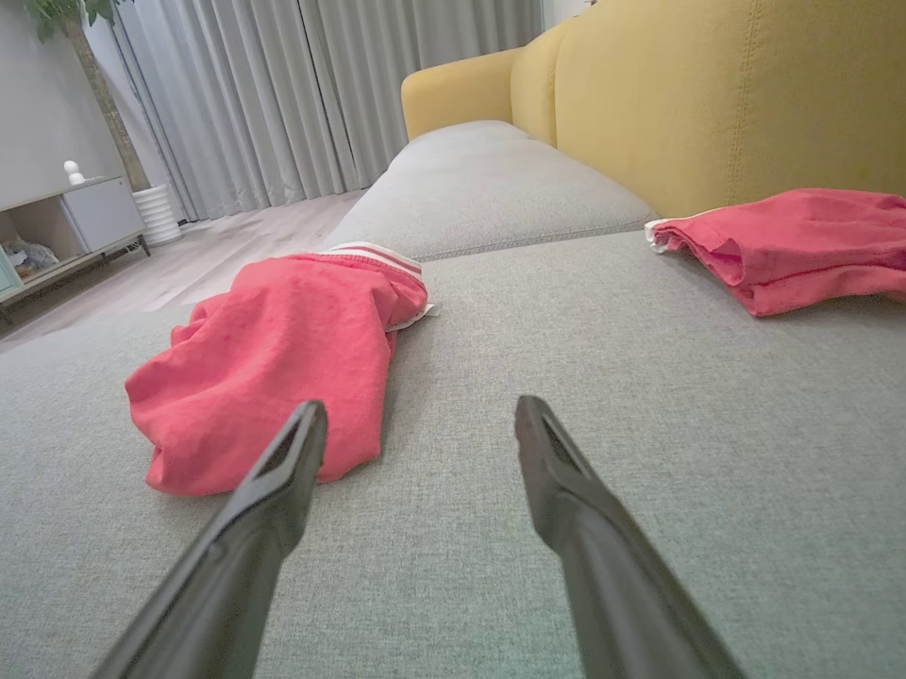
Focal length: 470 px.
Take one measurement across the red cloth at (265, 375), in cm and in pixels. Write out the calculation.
True span ~ 15.1 cm
Edges: (129, 399), (392, 354)
Span in pixels = sqrt((392 - 129)**2 + (399 - 354)**2) = 267 px
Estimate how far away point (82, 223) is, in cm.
247.1
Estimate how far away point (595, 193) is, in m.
0.716
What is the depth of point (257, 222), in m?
3.308
